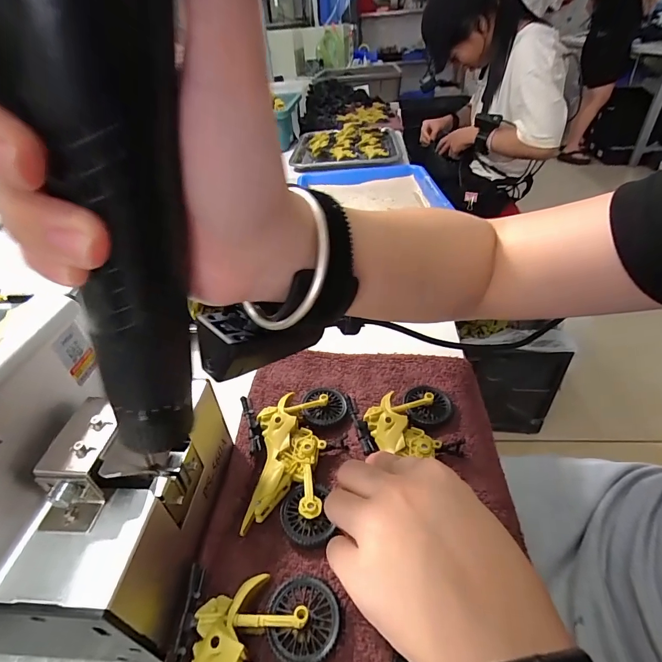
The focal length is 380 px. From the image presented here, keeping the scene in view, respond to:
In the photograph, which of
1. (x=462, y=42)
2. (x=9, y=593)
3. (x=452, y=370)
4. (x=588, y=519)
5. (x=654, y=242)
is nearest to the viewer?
(x=9, y=593)

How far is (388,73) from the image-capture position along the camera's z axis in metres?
1.418

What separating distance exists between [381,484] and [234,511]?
0.362 feet

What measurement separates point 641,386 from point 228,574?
1309mm

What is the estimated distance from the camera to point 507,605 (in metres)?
0.139

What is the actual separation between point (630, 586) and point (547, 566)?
0.064 m

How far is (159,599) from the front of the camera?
190mm

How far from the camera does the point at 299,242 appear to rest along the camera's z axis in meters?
0.147

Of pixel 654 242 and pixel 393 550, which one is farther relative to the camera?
pixel 654 242

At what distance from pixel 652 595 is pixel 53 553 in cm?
39.6

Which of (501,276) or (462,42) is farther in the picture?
(462,42)

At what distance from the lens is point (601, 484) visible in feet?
1.273

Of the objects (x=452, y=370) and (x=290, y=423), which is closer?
(x=290, y=423)

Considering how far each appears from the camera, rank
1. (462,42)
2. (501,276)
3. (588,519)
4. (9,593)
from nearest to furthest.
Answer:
1. (9,593)
2. (501,276)
3. (588,519)
4. (462,42)

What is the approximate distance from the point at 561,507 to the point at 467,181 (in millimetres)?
1114

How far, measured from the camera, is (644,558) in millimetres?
304

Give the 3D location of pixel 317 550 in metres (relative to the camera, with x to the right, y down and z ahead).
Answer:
(-0.008, 0.132, 0.225)

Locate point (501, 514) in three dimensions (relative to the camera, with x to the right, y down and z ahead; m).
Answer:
(0.104, 0.112, 0.230)

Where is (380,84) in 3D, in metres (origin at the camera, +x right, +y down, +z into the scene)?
(0.185, -0.922, 1.424)

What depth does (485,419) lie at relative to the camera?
0.951 ft

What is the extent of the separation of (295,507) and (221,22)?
0.779ft

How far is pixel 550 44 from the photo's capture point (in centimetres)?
98.8

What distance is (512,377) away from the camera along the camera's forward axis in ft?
3.433
